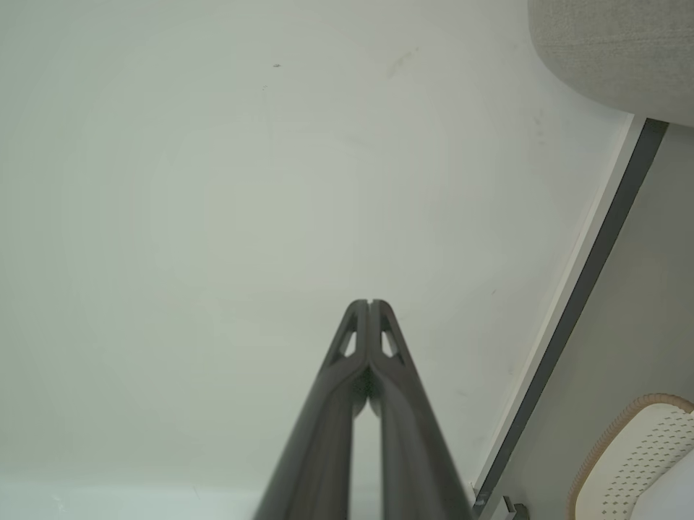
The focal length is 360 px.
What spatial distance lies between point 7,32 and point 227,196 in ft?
1.091

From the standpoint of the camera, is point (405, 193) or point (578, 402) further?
point (578, 402)

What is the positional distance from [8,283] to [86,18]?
47.3 cm

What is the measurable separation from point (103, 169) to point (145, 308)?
0.824ft

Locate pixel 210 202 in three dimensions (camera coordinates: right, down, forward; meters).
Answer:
(-0.216, -0.090, 0.584)

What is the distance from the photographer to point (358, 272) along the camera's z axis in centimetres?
63.9

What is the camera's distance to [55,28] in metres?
0.480

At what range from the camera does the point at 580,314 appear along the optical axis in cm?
67.8

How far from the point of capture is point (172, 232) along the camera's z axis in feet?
1.989

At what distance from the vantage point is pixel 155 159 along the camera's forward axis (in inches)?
21.82

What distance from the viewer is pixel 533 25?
0.342 m

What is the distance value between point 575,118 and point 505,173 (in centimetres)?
12.6

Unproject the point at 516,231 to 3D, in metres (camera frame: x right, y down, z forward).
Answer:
(0.296, -0.051, 0.604)

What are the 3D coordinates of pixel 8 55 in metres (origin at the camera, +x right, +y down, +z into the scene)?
(-0.447, -0.270, 0.493)

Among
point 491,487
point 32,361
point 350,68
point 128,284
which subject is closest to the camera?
point 350,68

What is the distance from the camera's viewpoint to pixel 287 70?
0.500 m

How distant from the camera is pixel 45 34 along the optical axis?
0.482 metres

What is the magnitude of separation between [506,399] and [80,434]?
1.014 m

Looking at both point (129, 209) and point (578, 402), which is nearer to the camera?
point (129, 209)

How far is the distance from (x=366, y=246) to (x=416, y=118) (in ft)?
0.708

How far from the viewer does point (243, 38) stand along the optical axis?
48.4cm

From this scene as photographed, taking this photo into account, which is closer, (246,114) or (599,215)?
(246,114)

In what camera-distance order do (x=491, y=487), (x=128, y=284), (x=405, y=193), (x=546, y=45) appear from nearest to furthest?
(x=546, y=45)
(x=405, y=193)
(x=128, y=284)
(x=491, y=487)
